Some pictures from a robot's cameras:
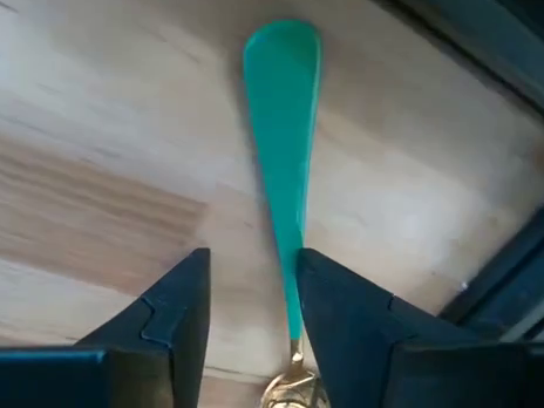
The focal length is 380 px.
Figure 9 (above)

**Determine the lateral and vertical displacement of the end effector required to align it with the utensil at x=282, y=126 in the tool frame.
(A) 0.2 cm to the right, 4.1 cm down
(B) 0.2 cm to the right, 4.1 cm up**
B

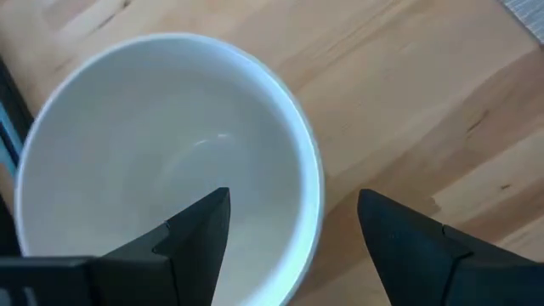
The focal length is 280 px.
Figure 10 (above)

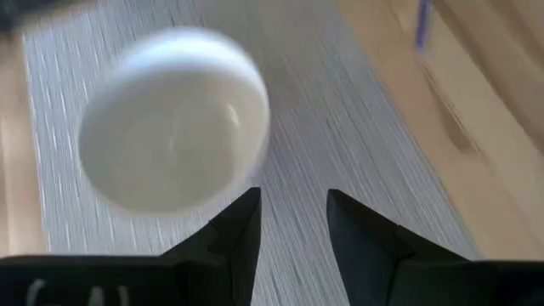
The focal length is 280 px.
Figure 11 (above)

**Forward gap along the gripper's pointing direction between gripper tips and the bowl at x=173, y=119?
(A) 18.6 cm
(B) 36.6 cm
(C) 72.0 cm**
A

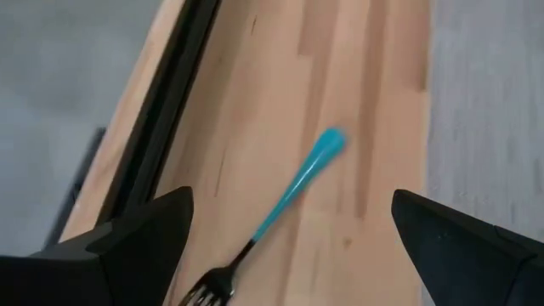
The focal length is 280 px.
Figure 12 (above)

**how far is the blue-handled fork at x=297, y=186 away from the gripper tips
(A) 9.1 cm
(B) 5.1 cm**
A

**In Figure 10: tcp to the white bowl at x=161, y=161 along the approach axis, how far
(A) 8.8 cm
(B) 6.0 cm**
A

